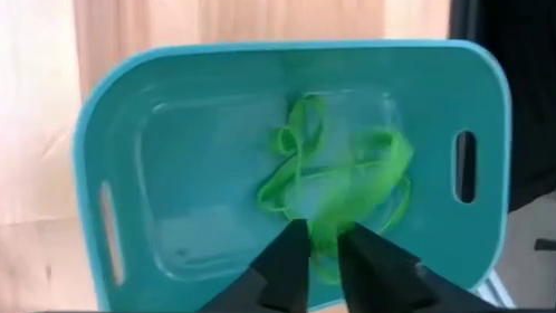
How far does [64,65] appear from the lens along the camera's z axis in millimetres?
141

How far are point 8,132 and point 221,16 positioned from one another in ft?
0.31

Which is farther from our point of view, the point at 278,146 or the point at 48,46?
the point at 278,146

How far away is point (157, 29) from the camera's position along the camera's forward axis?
0.15 meters

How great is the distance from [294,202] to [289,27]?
83 mm

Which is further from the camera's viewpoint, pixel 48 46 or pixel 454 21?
pixel 454 21

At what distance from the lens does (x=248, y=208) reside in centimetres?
17.0

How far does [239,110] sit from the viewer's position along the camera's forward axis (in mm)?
164

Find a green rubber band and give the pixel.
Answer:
[325,236]

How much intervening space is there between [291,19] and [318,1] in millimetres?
17

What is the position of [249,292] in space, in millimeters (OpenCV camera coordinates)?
(-5, 24, 62)

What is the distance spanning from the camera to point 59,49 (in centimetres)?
14.0

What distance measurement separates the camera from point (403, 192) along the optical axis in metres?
0.19

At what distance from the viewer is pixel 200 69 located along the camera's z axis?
0.12m

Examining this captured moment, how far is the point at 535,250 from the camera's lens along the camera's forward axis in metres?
1.47

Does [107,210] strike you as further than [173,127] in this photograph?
No

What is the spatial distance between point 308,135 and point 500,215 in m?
0.09

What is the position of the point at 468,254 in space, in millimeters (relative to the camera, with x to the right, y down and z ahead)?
(83, 42, 152)
